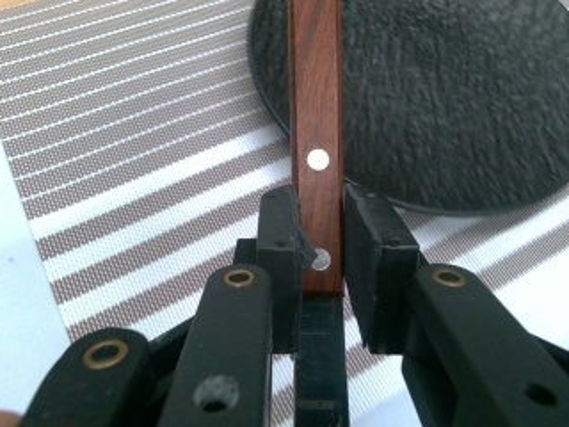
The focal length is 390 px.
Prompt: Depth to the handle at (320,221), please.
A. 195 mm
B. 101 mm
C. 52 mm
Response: B. 101 mm

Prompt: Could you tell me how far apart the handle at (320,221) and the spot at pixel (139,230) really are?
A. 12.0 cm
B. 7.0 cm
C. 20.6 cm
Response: A. 12.0 cm

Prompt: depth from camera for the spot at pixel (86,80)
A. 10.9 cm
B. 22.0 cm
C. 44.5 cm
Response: B. 22.0 cm

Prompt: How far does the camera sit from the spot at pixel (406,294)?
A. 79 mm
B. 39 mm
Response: A. 79 mm

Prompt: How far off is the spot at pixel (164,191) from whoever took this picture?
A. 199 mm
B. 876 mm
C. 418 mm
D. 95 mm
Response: A. 199 mm

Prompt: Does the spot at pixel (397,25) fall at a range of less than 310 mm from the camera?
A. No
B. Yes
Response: B. Yes

